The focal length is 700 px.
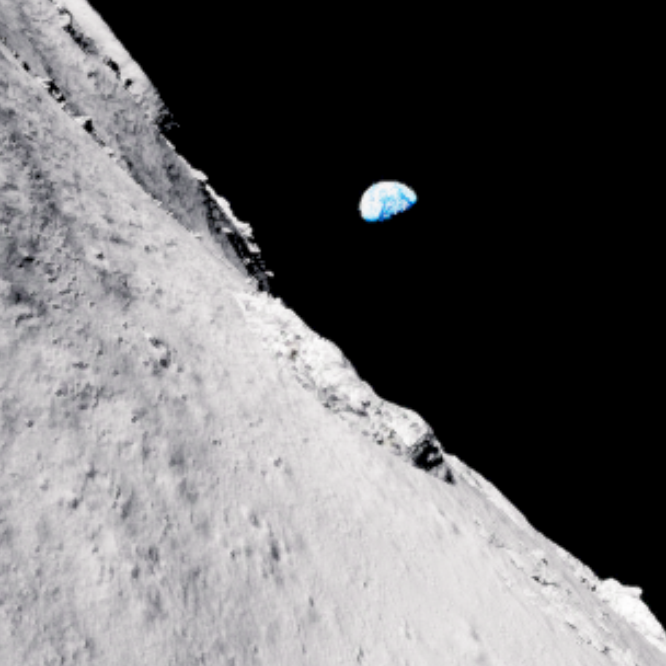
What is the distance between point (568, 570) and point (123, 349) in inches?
1236

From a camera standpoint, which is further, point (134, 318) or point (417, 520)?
point (417, 520)

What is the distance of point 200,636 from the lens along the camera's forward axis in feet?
48.7

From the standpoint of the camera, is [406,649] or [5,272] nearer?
[5,272]

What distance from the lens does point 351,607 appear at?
20614mm

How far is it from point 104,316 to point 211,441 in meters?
5.15

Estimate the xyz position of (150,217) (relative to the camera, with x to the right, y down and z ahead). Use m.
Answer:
(-10.87, -7.22, 43.90)

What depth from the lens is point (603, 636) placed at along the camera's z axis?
30.9m

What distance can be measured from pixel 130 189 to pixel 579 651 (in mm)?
37383

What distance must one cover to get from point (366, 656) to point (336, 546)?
4.27 metres

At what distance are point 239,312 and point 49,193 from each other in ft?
48.3

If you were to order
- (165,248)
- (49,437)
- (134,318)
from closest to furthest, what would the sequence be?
(49,437) → (134,318) → (165,248)

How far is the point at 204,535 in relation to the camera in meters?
17.9

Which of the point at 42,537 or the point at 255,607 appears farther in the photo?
the point at 255,607

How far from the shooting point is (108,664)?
40.4 feet

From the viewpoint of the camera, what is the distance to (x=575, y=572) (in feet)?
144

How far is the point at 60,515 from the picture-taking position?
14.2 meters

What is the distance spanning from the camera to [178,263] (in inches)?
1522

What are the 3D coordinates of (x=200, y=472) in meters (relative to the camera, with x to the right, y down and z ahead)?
(-3.46, 3.66, 20.21)

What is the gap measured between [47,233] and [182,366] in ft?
20.3

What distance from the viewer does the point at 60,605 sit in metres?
12.4

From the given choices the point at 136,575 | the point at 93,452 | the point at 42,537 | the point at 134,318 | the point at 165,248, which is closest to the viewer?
the point at 42,537

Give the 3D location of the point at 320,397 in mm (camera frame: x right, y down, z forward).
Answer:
(-394, 3023, 35555)
